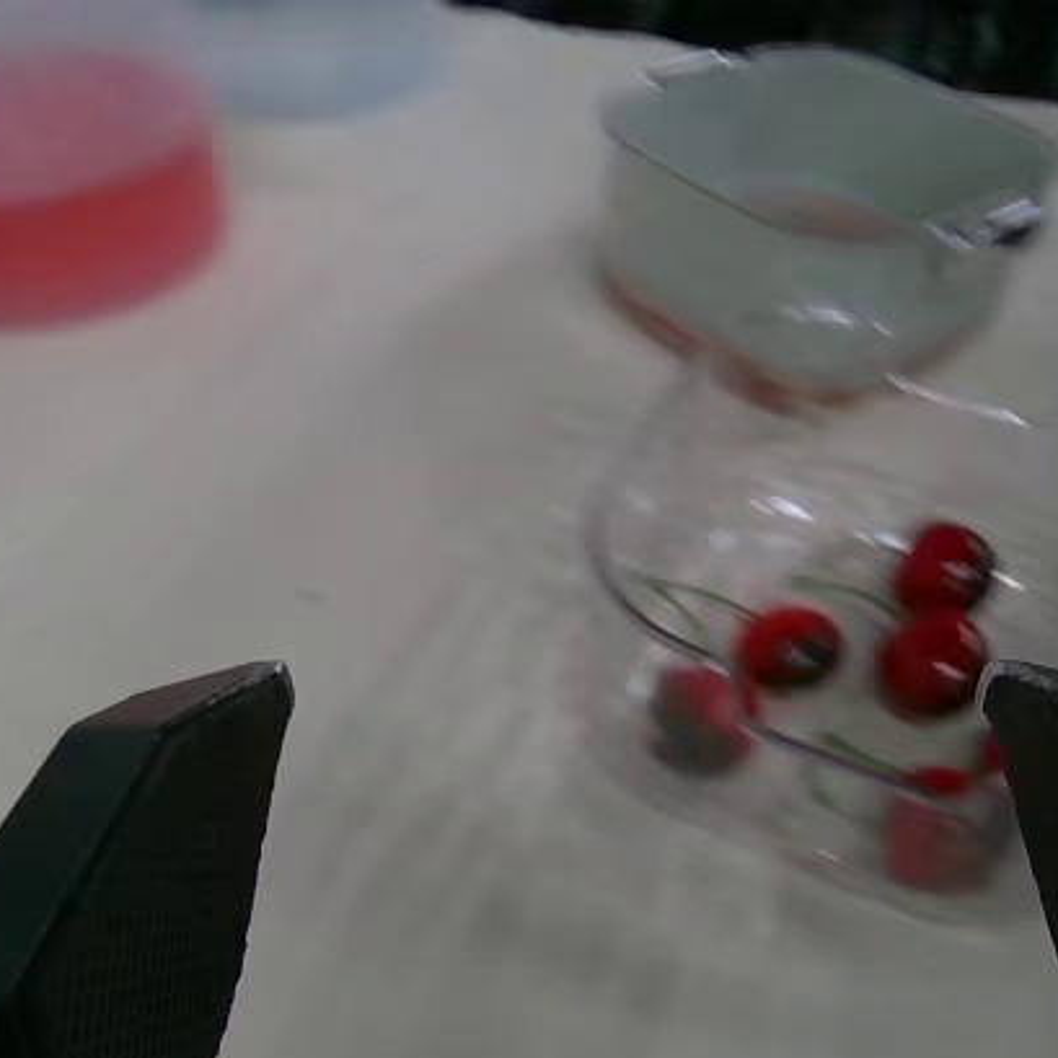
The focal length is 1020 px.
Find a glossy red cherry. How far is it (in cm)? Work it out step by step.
Position in the image: (948, 567)
Endpoints: (898, 567), (994, 567)
Size in pixels = 994 − 898 = 96 px
Actual size ≈ 2.9 cm
Depth = focal length × actual size / size in pixels = 1020 × 2.9 / 96 = 30.8 cm
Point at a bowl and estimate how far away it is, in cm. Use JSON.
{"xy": [787, 660], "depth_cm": 29.4}
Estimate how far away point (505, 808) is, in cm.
27.5
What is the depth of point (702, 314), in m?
0.39
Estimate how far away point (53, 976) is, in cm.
5.8
